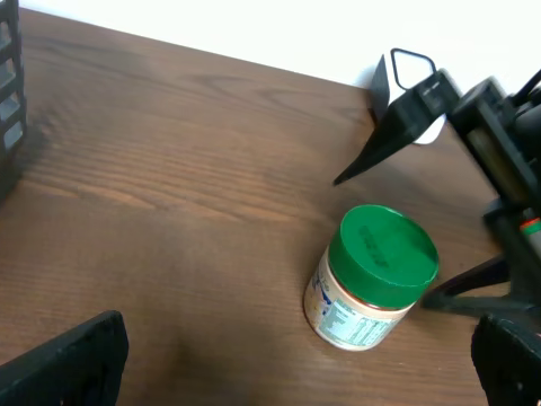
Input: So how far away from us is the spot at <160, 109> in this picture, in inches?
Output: about 16.7 in
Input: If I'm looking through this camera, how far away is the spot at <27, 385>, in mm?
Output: about 69 mm
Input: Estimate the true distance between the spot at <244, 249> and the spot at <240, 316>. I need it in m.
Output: about 0.060 m
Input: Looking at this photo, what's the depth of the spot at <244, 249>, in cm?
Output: about 30.0 cm
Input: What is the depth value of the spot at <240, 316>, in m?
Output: about 0.256 m
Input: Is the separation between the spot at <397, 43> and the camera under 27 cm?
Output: nope
